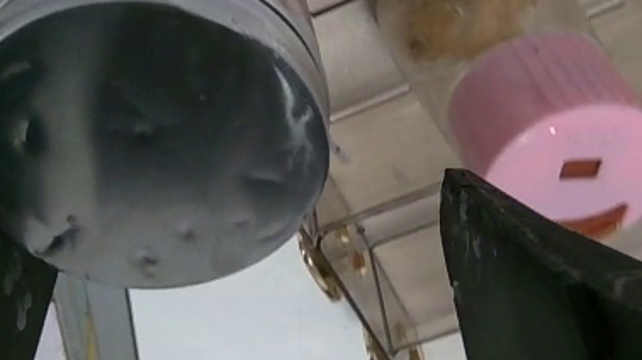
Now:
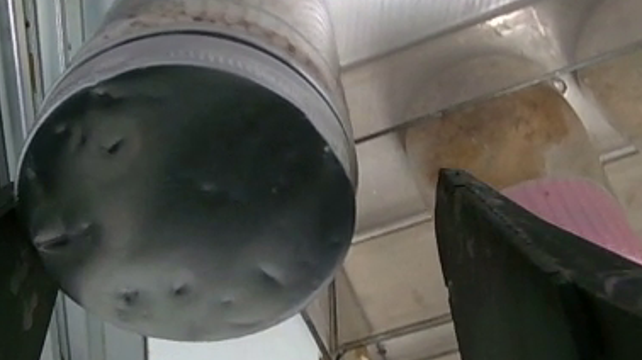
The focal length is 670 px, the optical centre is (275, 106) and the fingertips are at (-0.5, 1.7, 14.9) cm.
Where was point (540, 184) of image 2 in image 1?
[528, 40]
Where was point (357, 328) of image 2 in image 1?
[336, 209]
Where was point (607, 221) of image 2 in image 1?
[600, 72]
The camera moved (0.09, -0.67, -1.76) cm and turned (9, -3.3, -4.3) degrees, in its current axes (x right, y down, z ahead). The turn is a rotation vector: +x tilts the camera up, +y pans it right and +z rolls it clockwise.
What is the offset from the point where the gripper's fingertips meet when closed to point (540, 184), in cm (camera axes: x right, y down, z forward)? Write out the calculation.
In image 1: (528, 40)
Lens distortion: small
Without the rotation = (528, 40) rotated by (-9, 3.3, 4.3) degrees = (573, 166)
Disparity in x = 573 − 540 = 33 px
Pixels from centre = 573 − 275 = 298 px
Depth = (focal length × move right − pixels from centre × move ahead) ÷ disparity = (670 × 0.09 − 298 × (-1.76)) ÷ 33 = (60.3 − (-524.48)) ÷ 33 = 584.78 ÷ 33 = 17.7 cm
Right of the camera = (x − centre x) × depth ÷ focal length = (540 − 275) × 17.7 ÷ 670 = 7.0 cm
Down from the camera = (y − centre y) × depth ÷ focal length = (184 − 106) × 17.7 ÷ 670 = 2.1 cm
Offset = (right, down, depth) − fingertips = (7.0, 2.1, 17.7) − (-0.5, 1.7, 14.9) = (7.5, 0.4, 2.8) cm
Would closing now pinch that exact spot? no
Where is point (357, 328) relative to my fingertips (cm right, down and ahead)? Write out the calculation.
In image 1: (336, 209)
Lens distortion: small
Without the rotation = (336, 209) rotated by (-9, 3.3, 4.3) degrees = (366, 327)
Disparity in x = 366 − 357 = 9 px, too small to triangulate
Depth by eye ≈ 28.1 cm
Right of the camera = (x − centre x) × depth ÷ focal length = (357 − 275) × 28.1 ÷ 670 = 3.4 cm
Down from the camera = (y − centre y) × depth ÷ focal length = (328 − 106) × 28.1 ÷ 670 = 9.3 cm
Offset = (right, down, depth) − fingertips = (3.4, 9.3, 28.1) − (-0.5, 1.7, 14.9) = (3.9, 7.6, 13.2) cm
Would closing now pinch that exact spot? no
